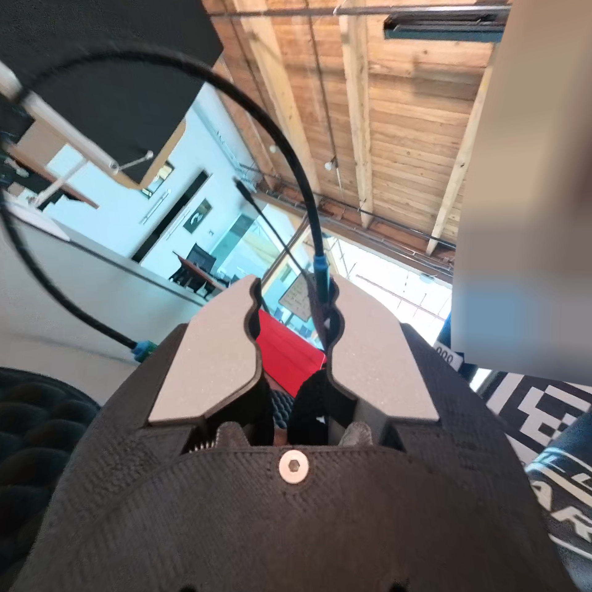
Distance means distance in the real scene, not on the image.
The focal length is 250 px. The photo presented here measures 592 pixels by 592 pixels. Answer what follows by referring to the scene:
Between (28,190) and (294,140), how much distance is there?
3.547 m

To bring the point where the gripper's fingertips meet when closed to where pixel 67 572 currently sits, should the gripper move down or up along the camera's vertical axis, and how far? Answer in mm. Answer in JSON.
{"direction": "down", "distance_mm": 52}

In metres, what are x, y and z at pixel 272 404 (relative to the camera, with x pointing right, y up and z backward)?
(-0.027, -0.126, -0.290)

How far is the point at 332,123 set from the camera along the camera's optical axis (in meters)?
3.501

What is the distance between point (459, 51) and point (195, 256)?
3287 mm

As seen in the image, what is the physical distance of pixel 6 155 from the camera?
3.184 ft

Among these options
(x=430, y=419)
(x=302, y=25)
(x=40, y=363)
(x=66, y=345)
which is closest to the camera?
(x=430, y=419)

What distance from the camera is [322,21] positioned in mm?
2490

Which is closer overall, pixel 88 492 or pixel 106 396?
pixel 88 492

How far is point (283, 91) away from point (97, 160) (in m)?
3.859

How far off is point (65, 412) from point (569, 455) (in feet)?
1.104

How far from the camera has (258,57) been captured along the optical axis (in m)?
2.960

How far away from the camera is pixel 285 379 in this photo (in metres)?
0.497

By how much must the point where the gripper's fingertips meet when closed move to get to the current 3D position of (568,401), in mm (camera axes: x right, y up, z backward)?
(506, -206, -318)

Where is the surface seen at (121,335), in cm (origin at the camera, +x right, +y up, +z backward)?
(-15.6, -3.6, -22.2)

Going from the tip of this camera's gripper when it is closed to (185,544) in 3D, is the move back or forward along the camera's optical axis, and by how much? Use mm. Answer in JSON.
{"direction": "back", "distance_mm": 103}

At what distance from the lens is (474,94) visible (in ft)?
7.322

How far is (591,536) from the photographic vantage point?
0.149 m

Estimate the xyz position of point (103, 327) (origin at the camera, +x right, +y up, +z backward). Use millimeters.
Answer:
(-169, -28, -218)

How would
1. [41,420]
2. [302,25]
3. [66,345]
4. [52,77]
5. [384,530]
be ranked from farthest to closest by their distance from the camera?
[302,25]
[52,77]
[66,345]
[41,420]
[384,530]

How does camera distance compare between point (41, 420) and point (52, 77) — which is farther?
point (52, 77)

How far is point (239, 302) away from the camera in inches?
4.06

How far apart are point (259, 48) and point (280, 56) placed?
1.114ft

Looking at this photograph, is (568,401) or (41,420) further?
(568,401)

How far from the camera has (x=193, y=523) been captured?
0.042m

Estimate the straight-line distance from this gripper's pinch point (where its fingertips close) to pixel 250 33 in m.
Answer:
3.934

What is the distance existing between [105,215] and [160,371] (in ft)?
17.318
